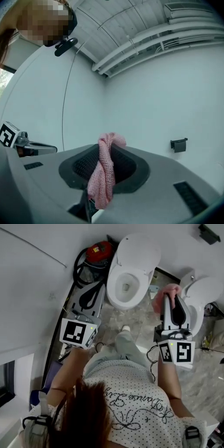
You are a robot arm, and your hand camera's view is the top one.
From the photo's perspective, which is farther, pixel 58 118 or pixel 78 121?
pixel 78 121

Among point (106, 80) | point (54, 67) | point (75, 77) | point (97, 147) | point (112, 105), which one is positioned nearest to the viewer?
point (97, 147)

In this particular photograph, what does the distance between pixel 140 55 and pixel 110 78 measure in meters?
0.95

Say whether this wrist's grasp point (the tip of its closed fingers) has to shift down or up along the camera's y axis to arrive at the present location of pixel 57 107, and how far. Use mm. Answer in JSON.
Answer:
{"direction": "up", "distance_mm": 116}

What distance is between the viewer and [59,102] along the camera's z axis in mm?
714

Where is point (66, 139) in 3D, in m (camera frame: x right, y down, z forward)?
(-0.577, 0.358, 0.696)

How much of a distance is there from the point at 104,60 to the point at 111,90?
0.68m

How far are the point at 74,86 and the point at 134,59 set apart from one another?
1.50 metres

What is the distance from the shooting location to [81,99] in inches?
39.60

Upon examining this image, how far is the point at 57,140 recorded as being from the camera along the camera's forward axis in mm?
611

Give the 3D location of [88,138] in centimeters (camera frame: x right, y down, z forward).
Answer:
(-37.0, 43.0, 96.3)

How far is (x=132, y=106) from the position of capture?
107.9 centimetres

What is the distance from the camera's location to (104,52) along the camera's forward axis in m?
1.25

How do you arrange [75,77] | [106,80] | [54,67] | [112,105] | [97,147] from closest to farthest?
1. [97,147]
2. [54,67]
3. [75,77]
4. [112,105]
5. [106,80]

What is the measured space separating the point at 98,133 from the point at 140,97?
3.161 feet

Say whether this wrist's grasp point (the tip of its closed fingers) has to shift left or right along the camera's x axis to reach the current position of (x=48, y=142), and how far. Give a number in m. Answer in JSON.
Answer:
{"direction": "left", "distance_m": 0.690}

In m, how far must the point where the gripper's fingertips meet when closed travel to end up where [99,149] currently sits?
0.01

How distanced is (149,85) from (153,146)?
91.1 centimetres

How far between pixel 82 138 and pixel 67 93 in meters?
0.71

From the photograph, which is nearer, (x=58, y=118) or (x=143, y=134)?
(x=58, y=118)

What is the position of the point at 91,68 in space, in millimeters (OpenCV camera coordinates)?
(-457, -1041, 1339)

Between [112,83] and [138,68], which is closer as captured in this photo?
[138,68]

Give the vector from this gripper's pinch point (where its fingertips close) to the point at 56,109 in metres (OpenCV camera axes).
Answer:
(-0.680, -0.086, 0.561)

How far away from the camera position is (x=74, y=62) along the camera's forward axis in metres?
0.98

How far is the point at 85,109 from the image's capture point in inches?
40.49

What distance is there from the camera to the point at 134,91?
1.13m

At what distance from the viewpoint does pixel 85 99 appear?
1.08 m
